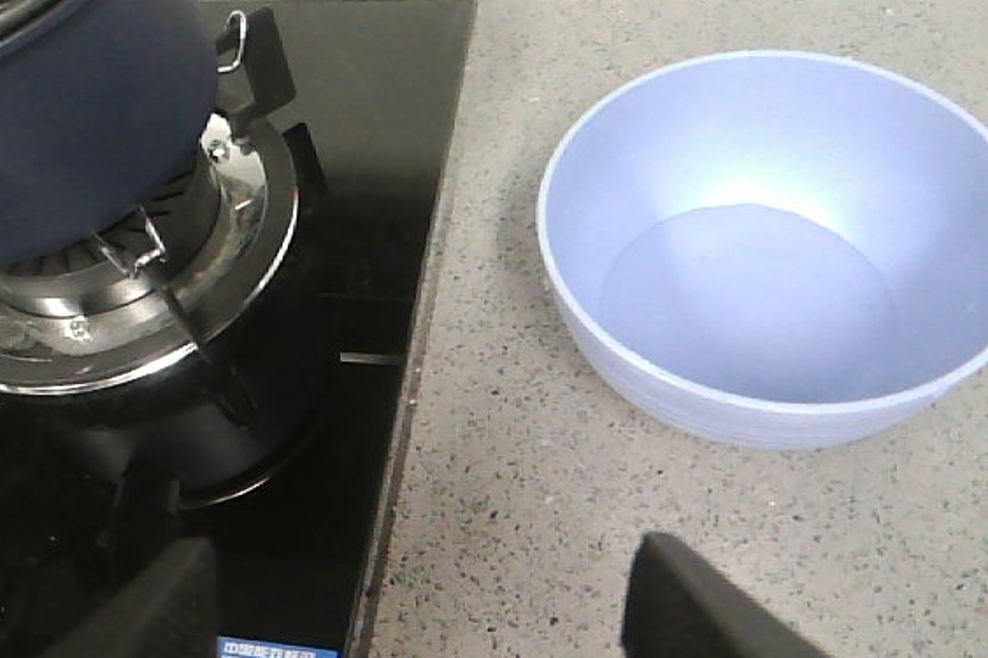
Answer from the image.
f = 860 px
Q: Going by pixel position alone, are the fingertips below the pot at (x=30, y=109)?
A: yes
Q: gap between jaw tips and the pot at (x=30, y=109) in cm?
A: 21.8 centimeters
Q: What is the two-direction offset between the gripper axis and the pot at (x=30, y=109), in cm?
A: 12.0 centimeters left, then 5.1 centimeters up
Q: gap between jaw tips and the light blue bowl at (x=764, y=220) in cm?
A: 27.6 centimeters
